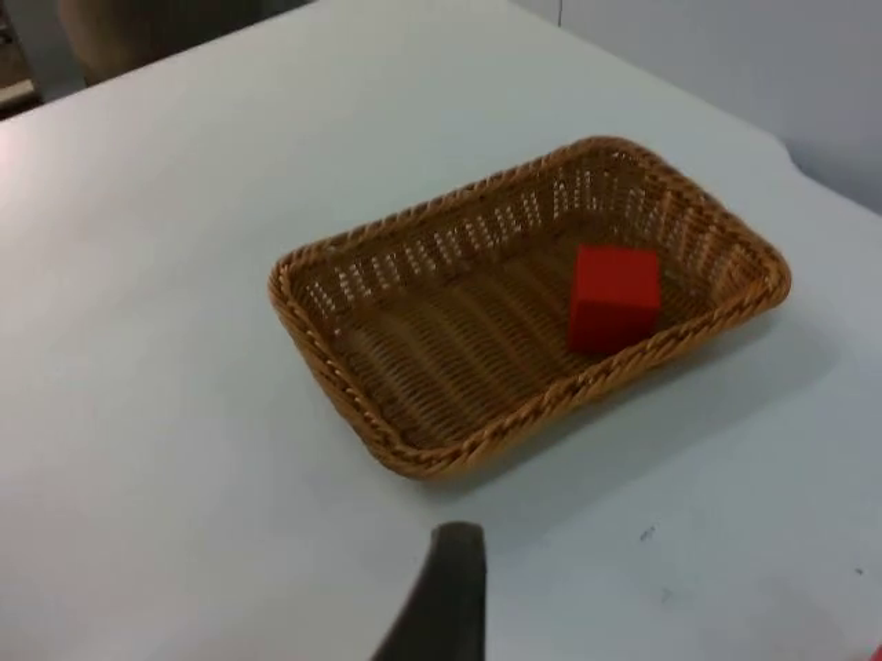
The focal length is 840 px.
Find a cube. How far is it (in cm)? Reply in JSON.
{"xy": [616, 289], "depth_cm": 50.8}
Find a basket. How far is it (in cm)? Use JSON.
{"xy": [423, 316], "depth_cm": 56.8}
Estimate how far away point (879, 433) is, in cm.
52.1
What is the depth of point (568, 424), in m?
0.524
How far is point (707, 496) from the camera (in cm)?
48.9
